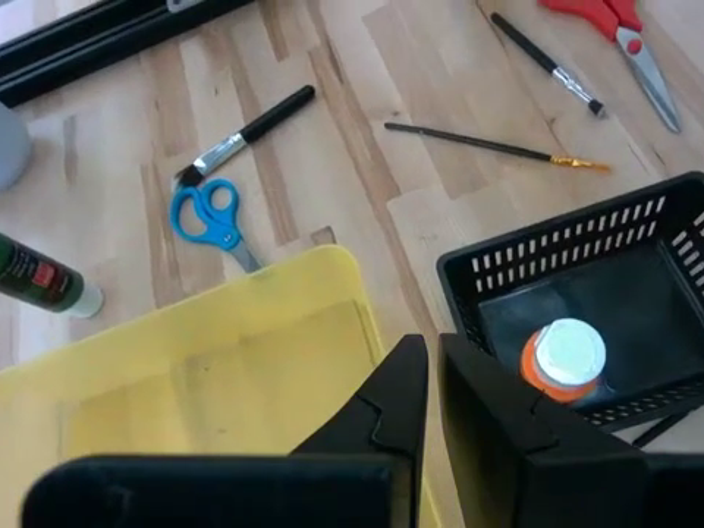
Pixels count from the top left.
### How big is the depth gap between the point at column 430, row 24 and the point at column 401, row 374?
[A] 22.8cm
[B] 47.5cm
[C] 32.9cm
[C]

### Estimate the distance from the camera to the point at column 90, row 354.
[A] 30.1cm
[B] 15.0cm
[A]

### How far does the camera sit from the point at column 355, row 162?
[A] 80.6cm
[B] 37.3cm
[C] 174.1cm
[B]

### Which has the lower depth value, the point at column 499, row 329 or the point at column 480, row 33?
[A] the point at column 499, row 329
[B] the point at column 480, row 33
[A]

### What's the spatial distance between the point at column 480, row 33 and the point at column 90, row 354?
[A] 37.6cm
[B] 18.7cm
[A]

